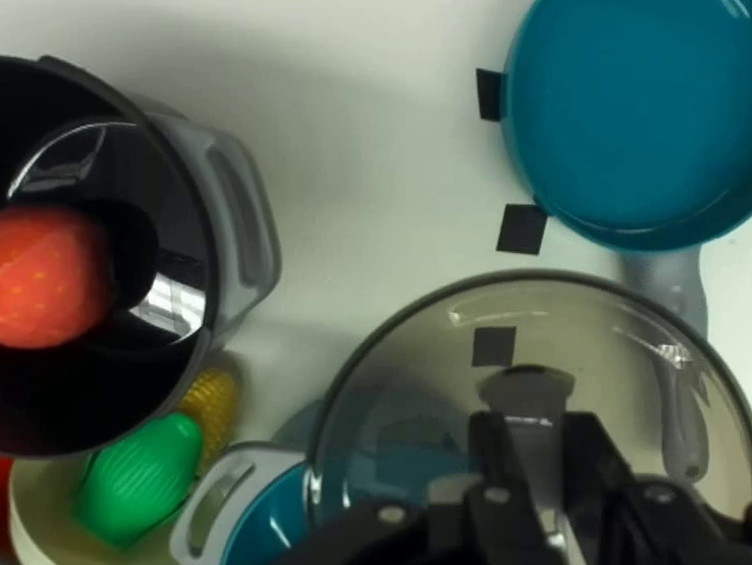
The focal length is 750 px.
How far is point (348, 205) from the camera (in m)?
0.296
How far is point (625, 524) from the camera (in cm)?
12.5
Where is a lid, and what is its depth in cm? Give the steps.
Position in the image: (631, 370)
Edges: (326, 398), (739, 391)
Size in the image = √((739 − 326)² + (398 − 391)²) = 413 px
Actual size ≈ 9.9 cm
Distance from the camera = focal length × actual size / size in the image = 750 × 9.9 / 413 = 18.0 cm
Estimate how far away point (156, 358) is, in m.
0.293
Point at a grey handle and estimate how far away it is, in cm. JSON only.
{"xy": [255, 462], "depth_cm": 23.2}
